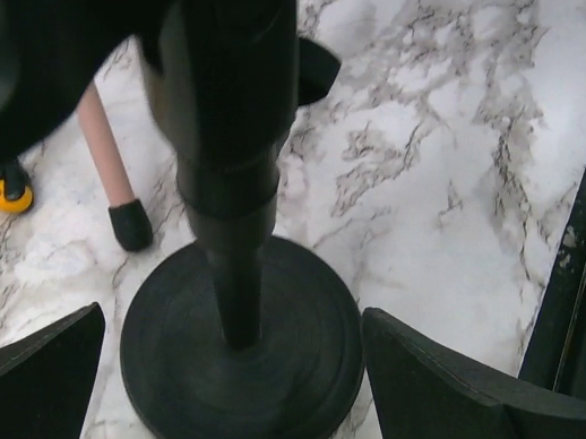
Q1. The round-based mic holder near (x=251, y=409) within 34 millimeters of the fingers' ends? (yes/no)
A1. No.

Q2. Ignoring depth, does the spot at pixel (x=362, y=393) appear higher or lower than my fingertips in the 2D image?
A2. Lower.

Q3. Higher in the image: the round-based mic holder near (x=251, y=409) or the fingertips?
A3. The fingertips.

